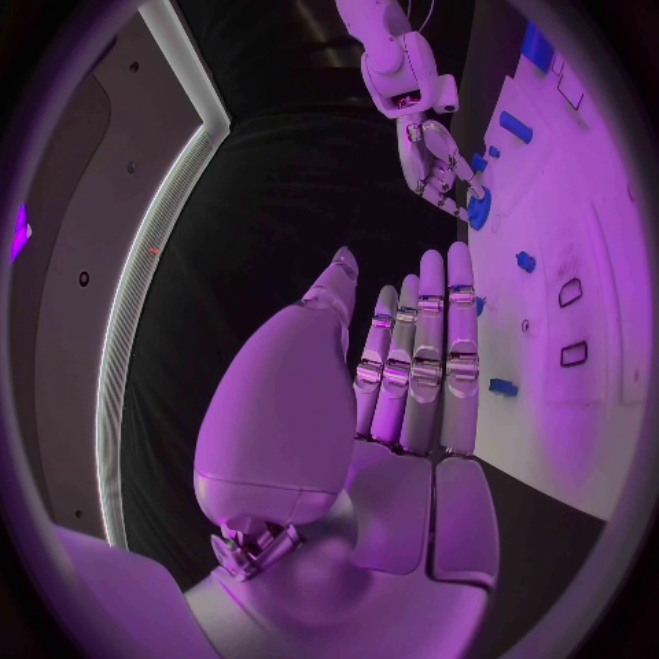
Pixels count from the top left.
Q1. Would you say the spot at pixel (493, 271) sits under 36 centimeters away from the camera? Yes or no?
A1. yes

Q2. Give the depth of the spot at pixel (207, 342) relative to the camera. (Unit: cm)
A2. That's 69 centimeters.

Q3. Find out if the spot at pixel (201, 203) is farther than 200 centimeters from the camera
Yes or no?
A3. no

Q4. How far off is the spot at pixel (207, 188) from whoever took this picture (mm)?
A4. Roughly 885 millimeters.

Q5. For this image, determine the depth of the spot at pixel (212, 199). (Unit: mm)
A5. That's 848 millimeters.

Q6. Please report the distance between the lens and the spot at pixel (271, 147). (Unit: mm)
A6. The camera is 814 millimeters from the spot at pixel (271, 147).

